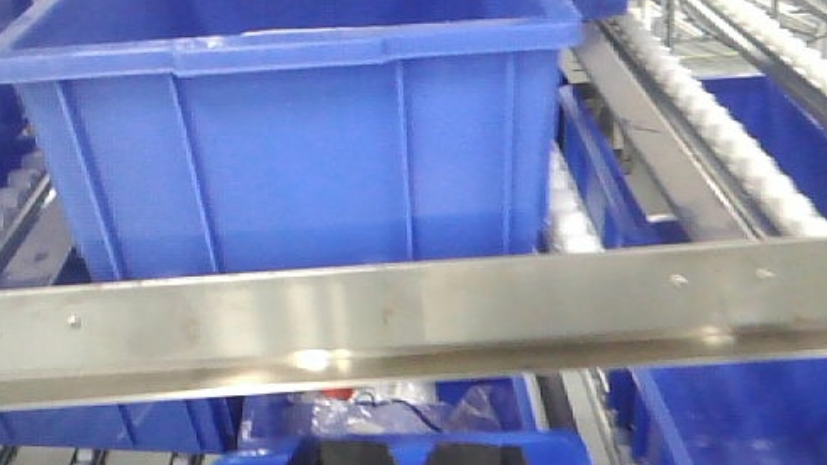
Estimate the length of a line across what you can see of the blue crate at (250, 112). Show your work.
True span ~ 32.9 cm
Edge pixels: (29, 112), (553, 112)
Span in pixels = 553 - 29 = 524 px
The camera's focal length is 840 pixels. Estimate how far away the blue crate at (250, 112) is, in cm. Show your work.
Distance = focal length * true span / span in pixels = 840 * 32.9 / 524 = 52.7 cm
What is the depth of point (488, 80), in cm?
52.4
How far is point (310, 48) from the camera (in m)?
0.49
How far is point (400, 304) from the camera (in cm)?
54.7
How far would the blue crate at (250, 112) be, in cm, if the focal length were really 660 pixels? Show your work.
Distance = focal length * true span / span in pixels = 660 * 32.9 / 524 = 41.4 cm
